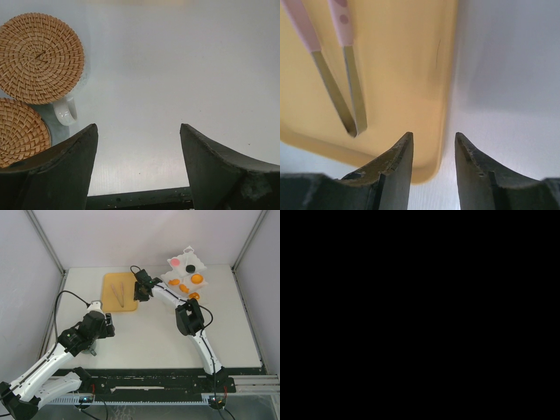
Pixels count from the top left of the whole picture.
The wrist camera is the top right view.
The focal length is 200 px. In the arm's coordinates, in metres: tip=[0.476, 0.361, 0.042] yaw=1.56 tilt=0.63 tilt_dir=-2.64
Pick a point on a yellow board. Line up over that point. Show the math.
Yellow board: at (391, 71)
Spot straight below the gripper: (444, 123)
Error right in the image ≈ -0.047 m
Error up in the image ≈ 0.041 m
Image right, in the arm's axes = (cos(yaw), sin(yaw)) = (cos(1.56), sin(1.56)) = (0.011, 1.000)
Image up, in the arm's axes = (-sin(yaw), cos(yaw)) = (-1.000, 0.011)
Move = error right × image right + error up × image up = -0.047 × (0.011, 1.000) + 0.041 × (-1.000, 0.011) = (-0.042, -0.047) m
Target = tip + move = (0.476, 0.361) + (-0.042, -0.047) = (0.434, 0.314) m
Distance to move = √((-0.042)² + (-0.047)²) = 0.063 m
Lined up before the move (within 0.02 m)? 0.063 ≥ 0.02, so no
